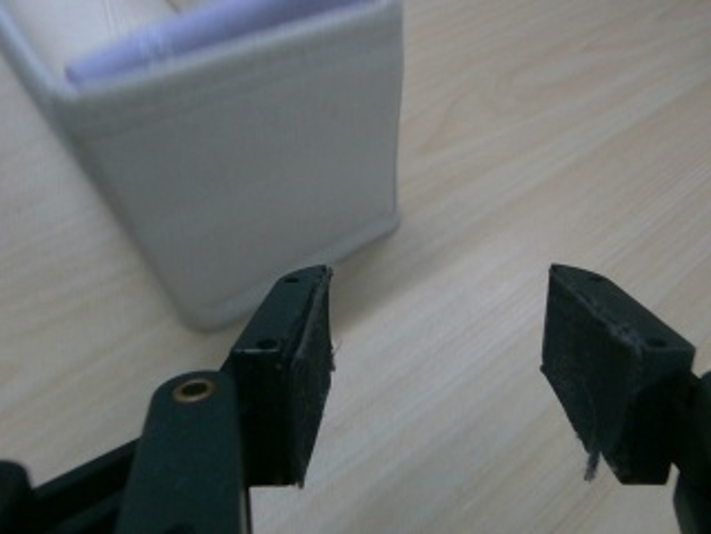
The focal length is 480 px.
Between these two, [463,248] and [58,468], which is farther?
[463,248]

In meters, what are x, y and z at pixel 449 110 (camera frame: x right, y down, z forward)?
(0.055, -0.091, 0.277)

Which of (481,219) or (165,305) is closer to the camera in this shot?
(165,305)

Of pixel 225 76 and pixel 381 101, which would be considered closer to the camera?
pixel 225 76

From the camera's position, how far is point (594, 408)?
7.8 cm

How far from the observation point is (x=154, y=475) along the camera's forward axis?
5.6cm

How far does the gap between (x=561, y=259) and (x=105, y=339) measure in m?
0.191

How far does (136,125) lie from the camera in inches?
4.93

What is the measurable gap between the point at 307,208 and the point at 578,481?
0.134 metres

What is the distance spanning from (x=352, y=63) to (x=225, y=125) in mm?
42

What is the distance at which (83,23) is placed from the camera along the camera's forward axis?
31.8 centimetres

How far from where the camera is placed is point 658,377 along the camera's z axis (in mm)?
66

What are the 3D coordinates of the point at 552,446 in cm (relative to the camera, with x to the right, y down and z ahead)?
(6.9, 6.3, 16.3)

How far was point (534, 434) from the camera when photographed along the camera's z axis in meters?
0.165

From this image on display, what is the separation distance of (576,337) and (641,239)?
0.544 ft

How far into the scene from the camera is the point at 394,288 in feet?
0.665

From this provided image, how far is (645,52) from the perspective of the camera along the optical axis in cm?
31.9
